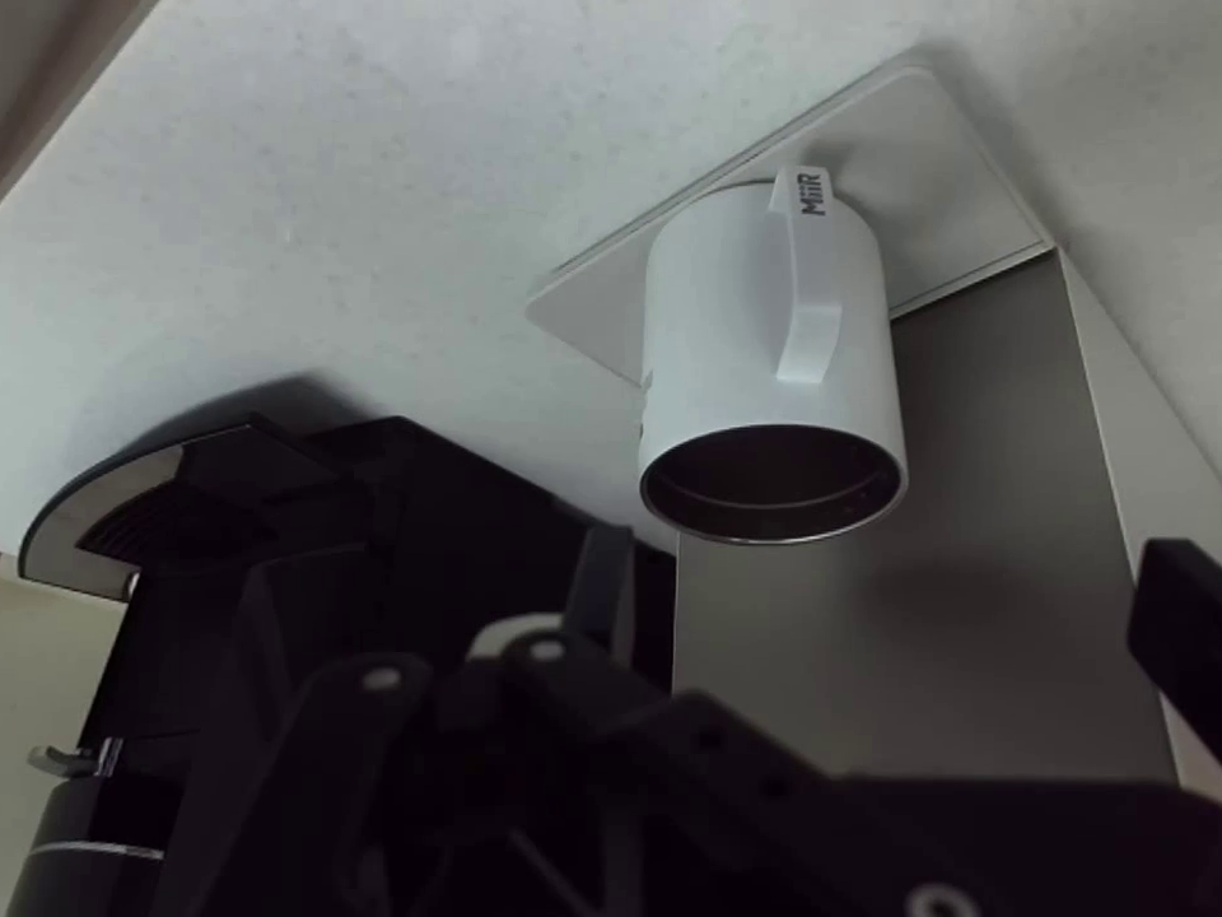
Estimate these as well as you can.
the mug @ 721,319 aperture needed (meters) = 0.08
